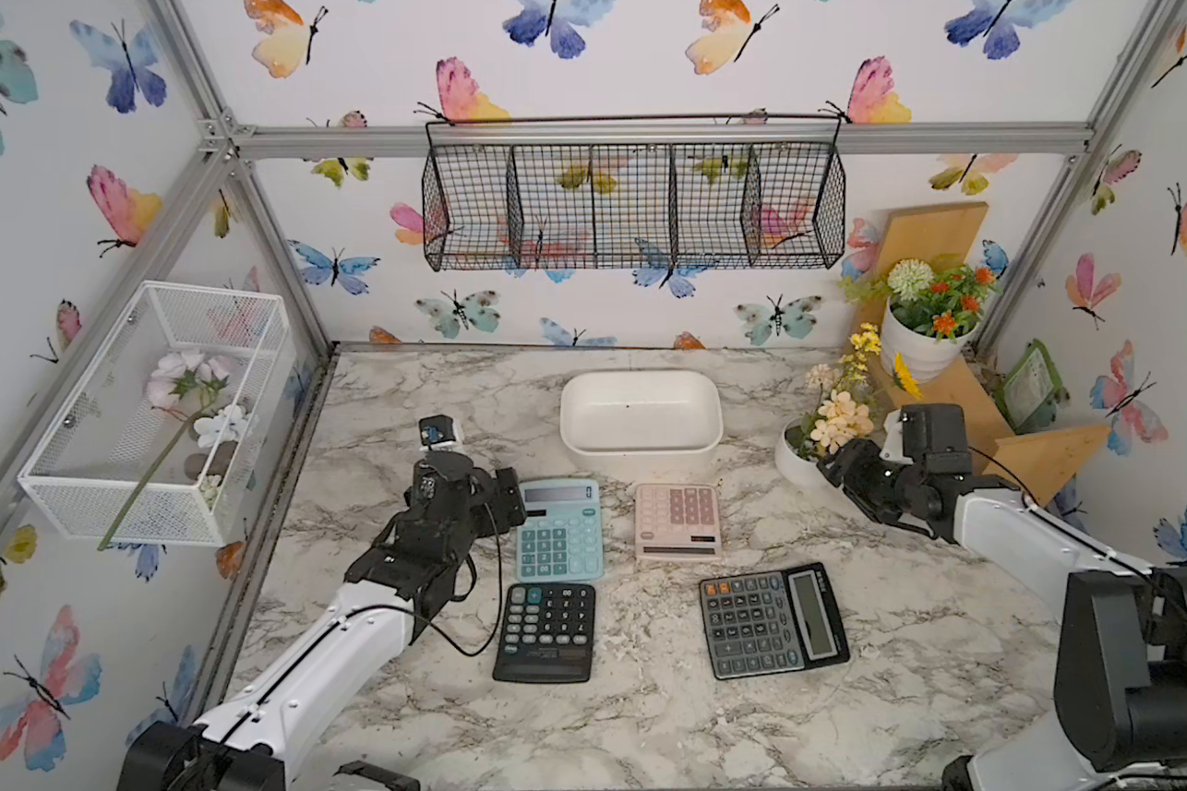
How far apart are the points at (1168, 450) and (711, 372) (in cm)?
63.7
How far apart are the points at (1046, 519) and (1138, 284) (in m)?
0.553
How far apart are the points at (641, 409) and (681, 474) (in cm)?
14.0
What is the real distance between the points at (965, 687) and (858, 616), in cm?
14.5
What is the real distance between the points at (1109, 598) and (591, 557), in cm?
61.8
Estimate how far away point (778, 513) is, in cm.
102.5
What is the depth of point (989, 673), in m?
0.875
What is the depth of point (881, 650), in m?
0.895
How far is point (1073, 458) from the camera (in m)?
0.875
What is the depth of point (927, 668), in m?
0.878
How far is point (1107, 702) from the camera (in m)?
0.457
